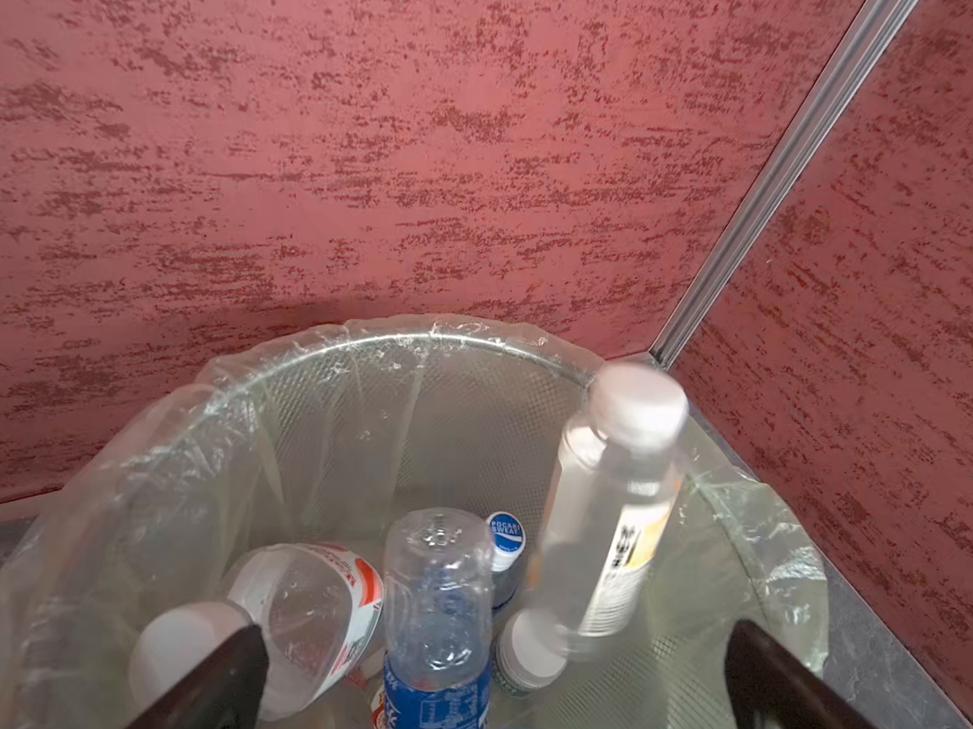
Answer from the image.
Operator: Along the direction of approach, how far does the Pocari Sweat bottle at [456, 537] lie ahead of the tips?
[1] 43.5 in
[2] 22.0 in
[3] 11.1 in
[4] 5.6 in
Robot: [4]
Operator: Where does the Pocari Sweat bottle at [456, 537] sit, left or right, with respect to the gripper?
[1] right
[2] left
Robot: [2]
